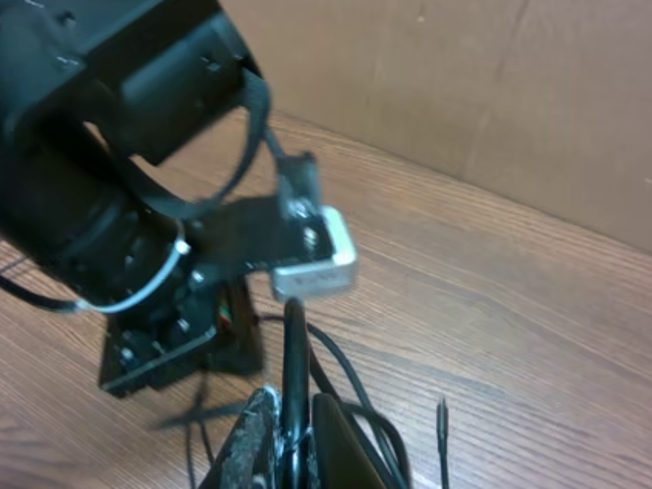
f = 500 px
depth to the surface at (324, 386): 55.2 cm.
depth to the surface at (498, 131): 61.6 cm.
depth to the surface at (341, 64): 64.7 cm.
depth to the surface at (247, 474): 6.3 cm.
